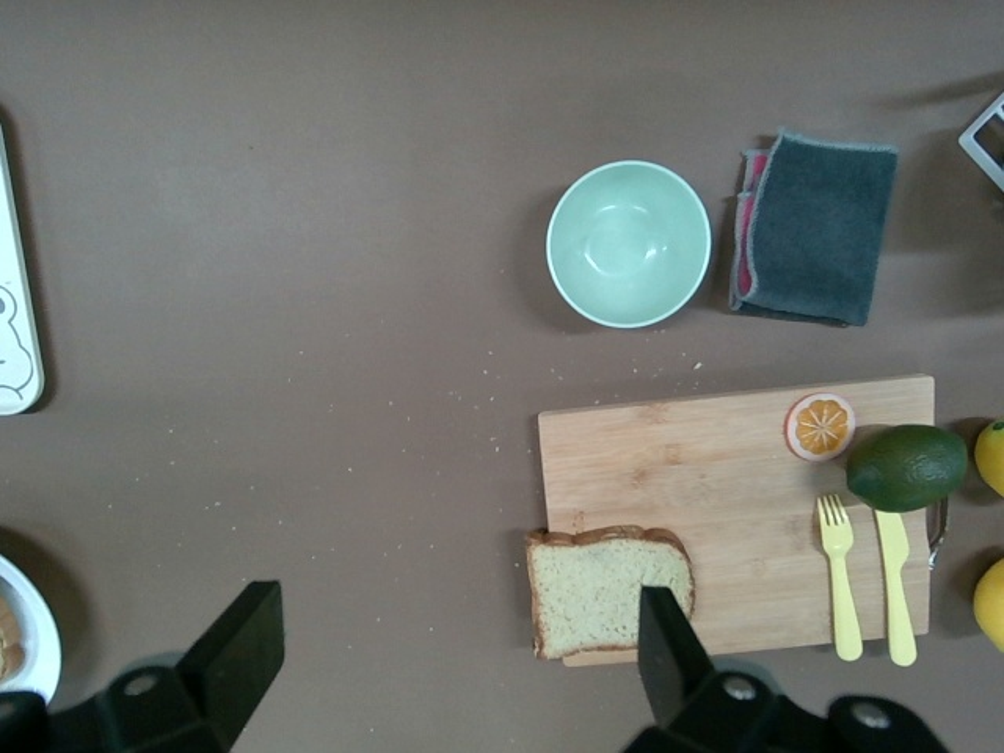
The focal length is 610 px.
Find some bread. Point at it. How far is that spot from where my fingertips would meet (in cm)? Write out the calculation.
Where the fingertips would meet: pixel (465, 600), depth ≈ 16.4 cm
Bread: pixel (587, 576), depth ≈ 51.6 cm
Ahead = object depth − fingertip depth = 51.6 − 16.4 = 35.2 cm
Right of the fingertips ≈ 8.0 cm
Down from the fingertips ≈ 10.8 cm
Straight-line distance = √(ahead² + right² + down²) = √(35.2² + 8.0² + 10.8²) = 37.7 cm
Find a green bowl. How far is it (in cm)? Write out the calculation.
Pixel: (629, 231)
Edges: (628, 162), (628, 327)
Size in the image = 327 − 162 = 165 px
True size ≈ 12.1 cm
Distance = focal length × true size / size in the image = 610 × 12.1 / 165 = 44.7 cm
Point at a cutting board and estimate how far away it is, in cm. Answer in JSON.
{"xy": [702, 469], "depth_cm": 51.5}
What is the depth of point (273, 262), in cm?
50.7
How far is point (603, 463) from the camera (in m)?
0.518
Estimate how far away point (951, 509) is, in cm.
52.8
